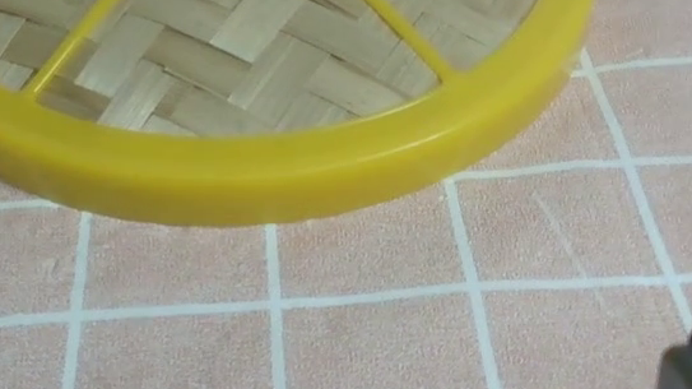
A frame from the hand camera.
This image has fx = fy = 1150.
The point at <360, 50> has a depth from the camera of 12.6 in.
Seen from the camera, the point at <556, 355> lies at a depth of 11.1 in.
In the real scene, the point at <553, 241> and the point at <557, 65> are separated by 2.1 in, point to point.
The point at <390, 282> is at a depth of 11.6 in.
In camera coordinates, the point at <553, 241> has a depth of 12.1 in.
